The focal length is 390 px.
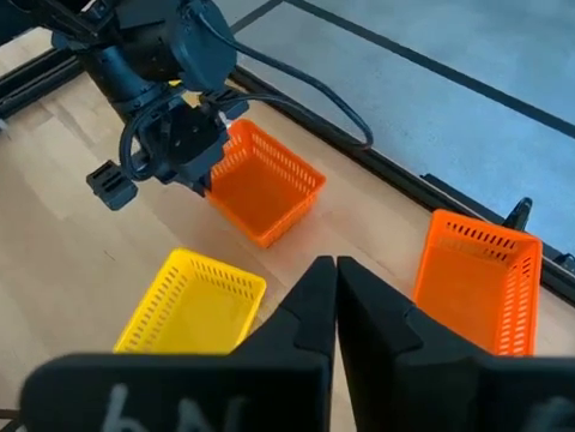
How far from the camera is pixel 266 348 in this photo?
58 mm

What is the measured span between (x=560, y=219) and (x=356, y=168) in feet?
3.892

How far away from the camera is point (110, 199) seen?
0.372 metres

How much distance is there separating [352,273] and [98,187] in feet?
1.156

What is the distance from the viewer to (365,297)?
77mm

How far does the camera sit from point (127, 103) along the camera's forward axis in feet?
1.130

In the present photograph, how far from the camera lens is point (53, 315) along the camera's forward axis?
45.7cm

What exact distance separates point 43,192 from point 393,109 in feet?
4.654

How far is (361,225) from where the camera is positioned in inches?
19.18

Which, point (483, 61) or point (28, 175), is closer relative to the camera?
point (28, 175)

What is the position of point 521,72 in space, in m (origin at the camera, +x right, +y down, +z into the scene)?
(1.059, -0.647, 1.693)

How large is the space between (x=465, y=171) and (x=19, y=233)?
1.415 meters

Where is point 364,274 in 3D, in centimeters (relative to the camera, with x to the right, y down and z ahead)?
(1.8, 1.4, 9.0)

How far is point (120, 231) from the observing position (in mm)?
510

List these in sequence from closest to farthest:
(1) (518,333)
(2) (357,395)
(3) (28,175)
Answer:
(2) (357,395) → (1) (518,333) → (3) (28,175)

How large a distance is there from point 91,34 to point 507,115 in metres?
1.693

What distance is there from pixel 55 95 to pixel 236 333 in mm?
539

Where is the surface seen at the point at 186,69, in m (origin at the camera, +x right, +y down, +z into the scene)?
(-0.081, -0.118, 0.307)

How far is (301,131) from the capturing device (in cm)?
57.6

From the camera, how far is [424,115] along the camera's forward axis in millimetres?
1609

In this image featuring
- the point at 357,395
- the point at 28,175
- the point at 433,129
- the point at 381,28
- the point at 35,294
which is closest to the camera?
the point at 357,395

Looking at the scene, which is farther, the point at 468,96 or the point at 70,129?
the point at 468,96

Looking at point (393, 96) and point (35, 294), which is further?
point (393, 96)
